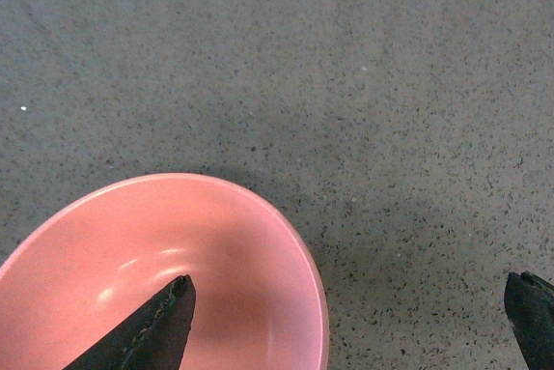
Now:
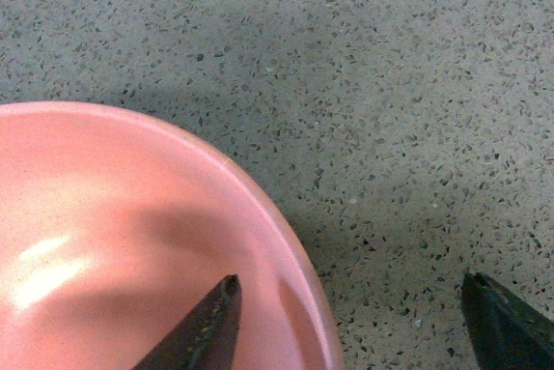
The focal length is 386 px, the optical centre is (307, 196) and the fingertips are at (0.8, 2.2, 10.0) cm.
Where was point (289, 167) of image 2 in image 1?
[305, 223]
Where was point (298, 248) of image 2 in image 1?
[311, 260]
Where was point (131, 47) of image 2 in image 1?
[210, 139]
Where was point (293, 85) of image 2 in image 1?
[312, 171]
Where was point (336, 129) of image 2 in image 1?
[337, 201]
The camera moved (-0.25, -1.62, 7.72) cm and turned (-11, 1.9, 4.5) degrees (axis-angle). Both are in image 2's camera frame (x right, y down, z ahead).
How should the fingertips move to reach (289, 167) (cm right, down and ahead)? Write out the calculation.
Same point in image 1: (305, 223)
Lens distortion: small
With the camera's turn undone = (305, 223) rotated by (11, -1.9, -4.5) degrees = (291, 149)
Parallax in y = 149 − 167 = -18 px
Pixels from centre = 149 − 196 = -47 px
Depth = (focal length × move down − pixels from centre × move ahead) / parallax = (386 × (-1.62) − (-47) × 7.72) / (-18) = (-625.32 − (-362.84)) / (-18) = -262.48 / (-18) = 14.6 cm
Right of the camera = (x − centre x) × depth / focal length = (289 − 307) × 14.6 / 386 = -0.7 cm
Down from the camera = (y − centre y) × depth / focal length = (167 − 196) × 14.6 / 386 = -1.1 cm
From the fingertips = (right, down, depth) − fingertips = (-0.7, -1.1, 14.6) − (0.8, 2.2, 10.0) = (-1.5, -3.3, 4.6) cm
Would the fingertips close on that exact spot? no
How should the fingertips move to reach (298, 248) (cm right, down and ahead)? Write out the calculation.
Same point in image 1: (311, 260)
Lens distortion: small
With the camera's turn undone = (311, 260) rotated by (11, -1.9, -4.5) degrees = (300, 185)
Parallax in y = 185 − 248 = -63 px
Pixels from centre = 185 − 196 = -11 px
Depth = (focal length × move down − pixels from centre × move ahead) / parallax = (386 × (-1.62) − (-11) × 7.72) / (-63) = (-625.32 − (-84.92)) / (-63) = -540.4 / (-63) = 8.6 cm
Right of the camera = (x − centre x) × depth / focal length = (298 − 307) × 8.6 / 386 = -0.2 cm
Down from the camera = (y − centre y) × depth / focal length = (248 − 196) × 8.6 / 386 = 1.2 cm
From the fingertips = (right, down, depth) − fingertips = (-0.2, 1.2, 8.6) − (0.8, 2.2, 10.0) = (-1.0, -1.0, -1.4) cm
Would the fingertips close on that exact spot? maybe
